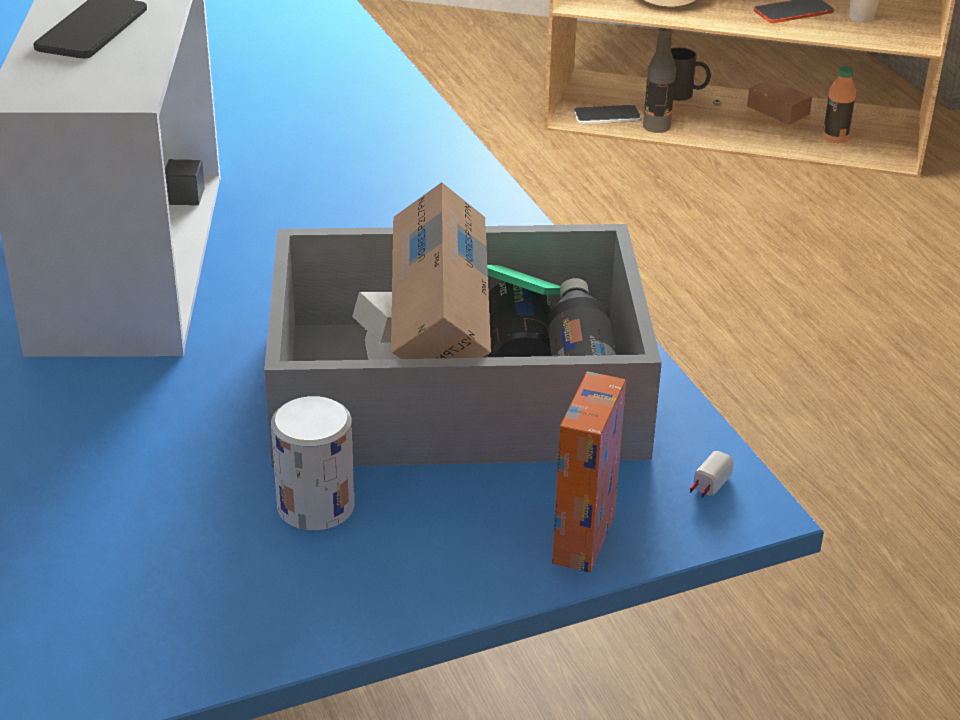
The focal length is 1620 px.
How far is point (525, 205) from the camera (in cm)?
203.2
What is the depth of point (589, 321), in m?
1.63
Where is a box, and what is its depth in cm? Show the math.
Pixel: (440, 279)
Edges: (392, 270), (487, 270)
Span in the image = 487 - 392 = 95 px
Physical span ~ 9.6 cm
Distance from the camera = focal length * physical span / span in the image = 1620 * 9.6 / 95 = 163.7 cm
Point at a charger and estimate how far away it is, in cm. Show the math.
Pixel: (713, 473)
Edges: (698, 490), (728, 455)
Span in the image = sqrt((728 - 698)**2 + (490 - 455)**2) = 46 px
Physical span ~ 4.6 cm
Distance from the camera = focal length * physical span / span in the image = 1620 * 4.6 / 46 = 162.0 cm
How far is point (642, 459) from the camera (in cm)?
162.2
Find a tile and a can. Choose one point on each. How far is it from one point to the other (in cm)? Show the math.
Tile: pixel (523, 280), depth ~ 166.5 cm
Can: pixel (313, 463), depth ~ 147.4 cm
Gap across the image ~ 26.4 cm
Depth gap = 166.5 - 147.4 = 19.1 cm
Total distance = sqrt(gap across the image**2 + depth gap**2) = sqrt(26.4**2 + 19.1**2) = 32.6 cm
